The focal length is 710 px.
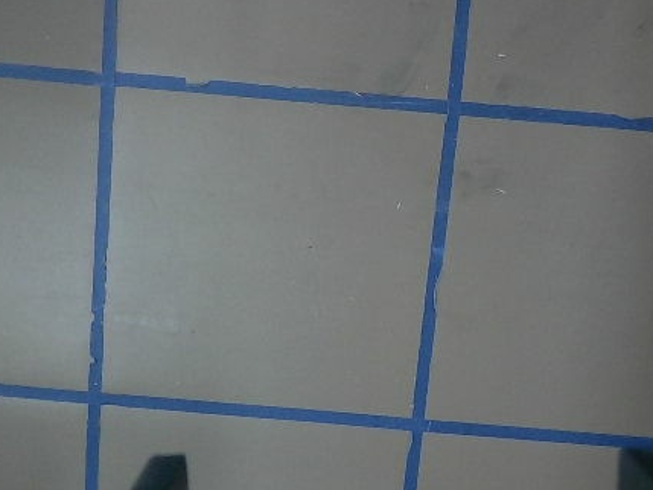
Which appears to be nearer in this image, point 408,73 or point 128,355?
point 408,73

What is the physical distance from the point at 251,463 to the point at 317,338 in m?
0.112

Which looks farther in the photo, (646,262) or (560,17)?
(646,262)

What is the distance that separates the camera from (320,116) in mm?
499

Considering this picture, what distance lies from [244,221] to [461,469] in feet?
0.828

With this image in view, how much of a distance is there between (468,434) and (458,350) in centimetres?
6.7

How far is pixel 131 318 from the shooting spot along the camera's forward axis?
532 millimetres

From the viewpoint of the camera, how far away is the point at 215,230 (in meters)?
0.517

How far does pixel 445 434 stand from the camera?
54.2 centimetres

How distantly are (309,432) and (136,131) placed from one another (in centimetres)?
25.9

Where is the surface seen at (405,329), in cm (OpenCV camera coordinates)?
(5.9, 6.3, 52.7)

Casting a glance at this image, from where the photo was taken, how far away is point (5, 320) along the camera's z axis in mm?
535

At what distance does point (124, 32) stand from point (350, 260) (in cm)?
22.7

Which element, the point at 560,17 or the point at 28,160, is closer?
the point at 560,17

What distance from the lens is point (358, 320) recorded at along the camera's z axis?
0.527 meters

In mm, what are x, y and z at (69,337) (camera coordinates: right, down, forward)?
(-192, 68, 536)

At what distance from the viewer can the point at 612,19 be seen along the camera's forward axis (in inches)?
18.87

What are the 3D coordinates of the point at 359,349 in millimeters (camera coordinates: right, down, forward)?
(25, 78, 531)

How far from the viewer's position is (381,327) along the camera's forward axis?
20.77 inches

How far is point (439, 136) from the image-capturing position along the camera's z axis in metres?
0.499

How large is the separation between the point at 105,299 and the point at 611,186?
1.240ft
